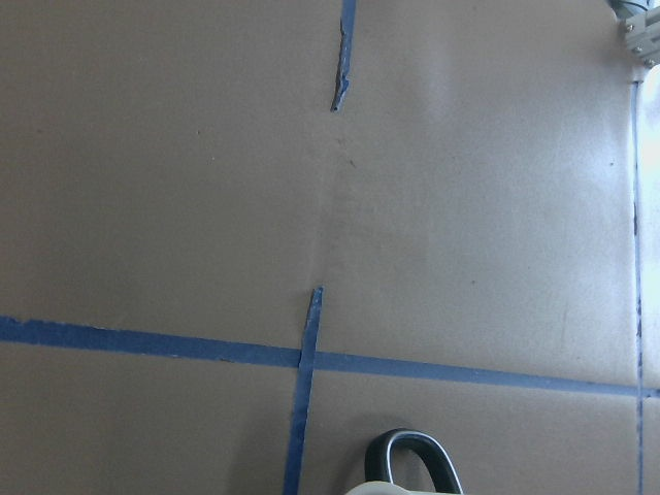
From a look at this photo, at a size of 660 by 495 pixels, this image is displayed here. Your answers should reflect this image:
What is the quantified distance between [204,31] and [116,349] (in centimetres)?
16.3

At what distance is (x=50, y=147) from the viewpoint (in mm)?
201

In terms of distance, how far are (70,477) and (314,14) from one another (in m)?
0.270

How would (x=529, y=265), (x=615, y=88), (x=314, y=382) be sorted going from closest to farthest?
(x=314, y=382) → (x=529, y=265) → (x=615, y=88)

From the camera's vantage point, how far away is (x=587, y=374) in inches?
16.67

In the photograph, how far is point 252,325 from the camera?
0.244 metres

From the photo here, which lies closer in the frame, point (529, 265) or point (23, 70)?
point (23, 70)

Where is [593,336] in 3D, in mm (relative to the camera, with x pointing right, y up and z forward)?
(240, -80, 436)

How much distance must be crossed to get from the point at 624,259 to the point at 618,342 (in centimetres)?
8.6

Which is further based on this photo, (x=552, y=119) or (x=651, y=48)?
(x=651, y=48)

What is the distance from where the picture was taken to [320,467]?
25.8cm

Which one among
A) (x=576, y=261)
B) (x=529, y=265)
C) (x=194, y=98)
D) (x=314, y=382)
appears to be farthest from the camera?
(x=576, y=261)

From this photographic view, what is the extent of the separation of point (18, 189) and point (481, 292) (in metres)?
0.290

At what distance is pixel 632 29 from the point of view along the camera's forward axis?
53.0 centimetres

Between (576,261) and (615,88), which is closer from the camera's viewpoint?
(576,261)

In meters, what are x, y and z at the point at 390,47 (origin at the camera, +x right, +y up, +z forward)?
(0.041, 0.136, 0.324)

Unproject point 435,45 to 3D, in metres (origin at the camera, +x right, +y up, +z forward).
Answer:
(0.077, 0.149, 0.350)

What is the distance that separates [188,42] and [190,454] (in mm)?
199

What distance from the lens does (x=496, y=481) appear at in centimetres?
34.0

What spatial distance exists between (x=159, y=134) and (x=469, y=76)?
0.250 meters

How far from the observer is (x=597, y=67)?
0.495 meters

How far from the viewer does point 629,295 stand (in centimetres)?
48.5

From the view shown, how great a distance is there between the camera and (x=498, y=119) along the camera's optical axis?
0.385 m
